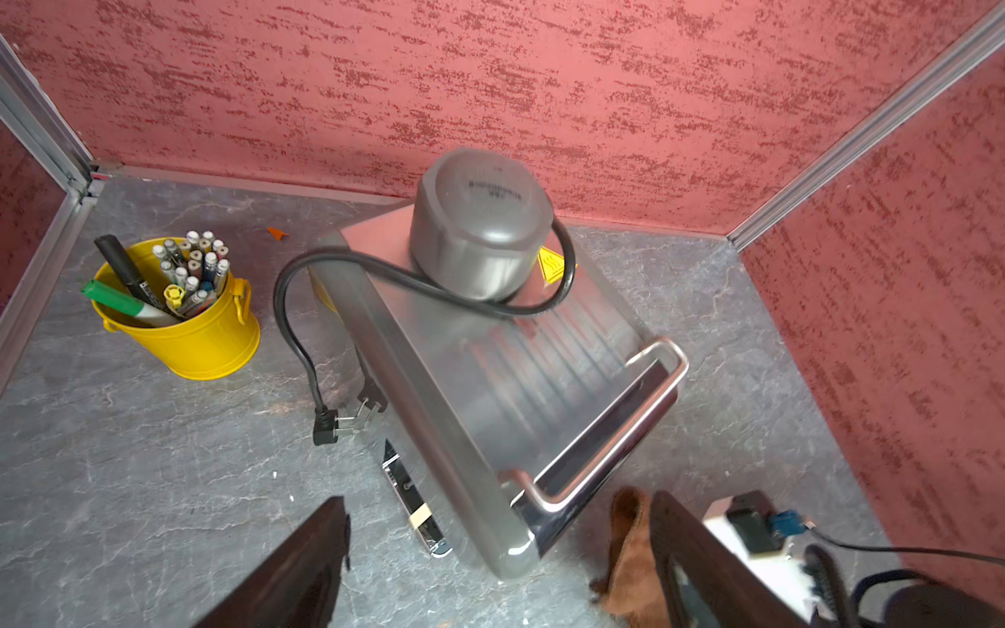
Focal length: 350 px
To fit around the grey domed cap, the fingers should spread 66 mm.
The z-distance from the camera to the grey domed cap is 170 mm.
